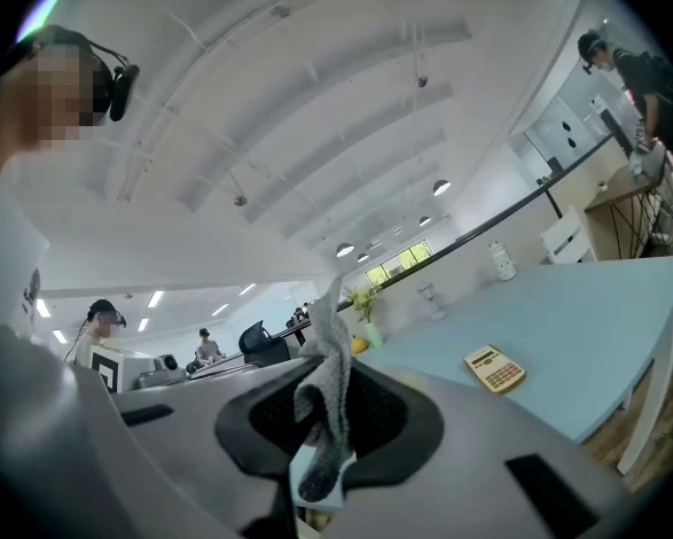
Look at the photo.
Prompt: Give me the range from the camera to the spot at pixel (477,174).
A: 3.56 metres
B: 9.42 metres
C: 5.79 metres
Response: A

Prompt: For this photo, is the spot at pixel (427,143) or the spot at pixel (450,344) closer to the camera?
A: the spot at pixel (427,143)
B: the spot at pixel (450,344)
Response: B

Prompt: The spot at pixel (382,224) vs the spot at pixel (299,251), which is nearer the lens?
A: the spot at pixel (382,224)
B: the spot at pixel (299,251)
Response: B

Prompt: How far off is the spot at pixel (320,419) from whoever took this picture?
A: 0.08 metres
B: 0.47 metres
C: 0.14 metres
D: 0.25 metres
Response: A

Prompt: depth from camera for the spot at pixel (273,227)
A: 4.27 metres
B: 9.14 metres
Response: A

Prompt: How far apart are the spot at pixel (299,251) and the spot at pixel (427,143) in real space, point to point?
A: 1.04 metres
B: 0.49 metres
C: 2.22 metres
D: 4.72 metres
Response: D

